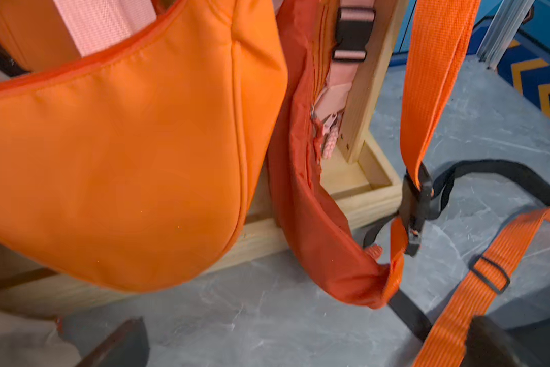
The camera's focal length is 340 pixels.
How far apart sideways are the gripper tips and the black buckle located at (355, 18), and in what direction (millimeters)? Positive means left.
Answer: -51
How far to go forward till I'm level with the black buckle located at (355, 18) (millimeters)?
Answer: 333
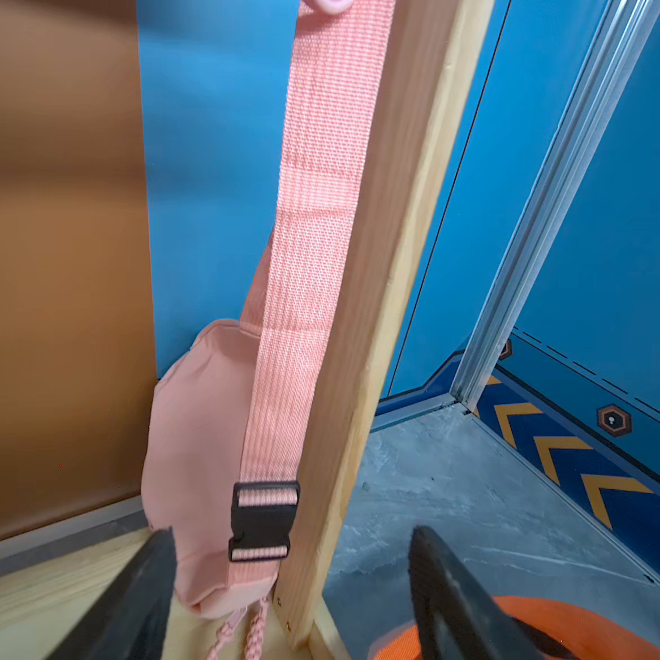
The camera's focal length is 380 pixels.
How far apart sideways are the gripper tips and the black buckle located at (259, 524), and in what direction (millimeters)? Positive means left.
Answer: +23
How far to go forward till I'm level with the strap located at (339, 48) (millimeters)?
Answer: 119
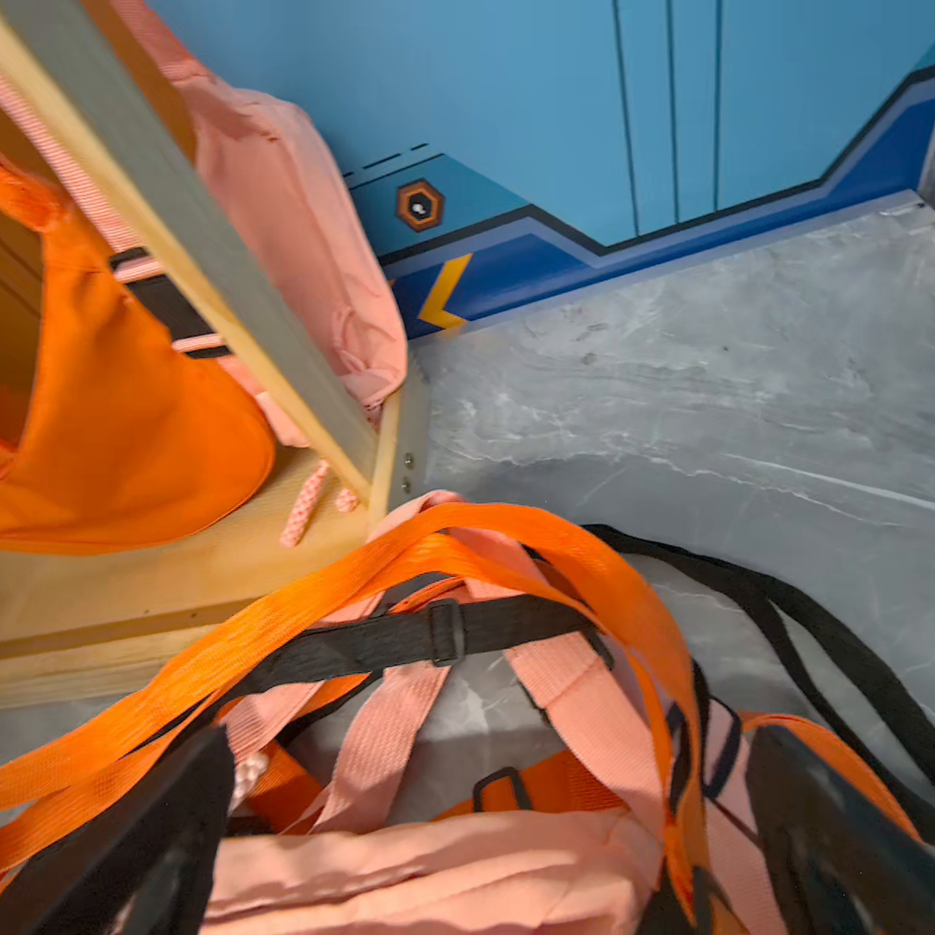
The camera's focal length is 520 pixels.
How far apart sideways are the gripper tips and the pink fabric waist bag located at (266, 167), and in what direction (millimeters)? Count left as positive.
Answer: +162
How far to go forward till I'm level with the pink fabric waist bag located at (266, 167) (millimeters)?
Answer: 351
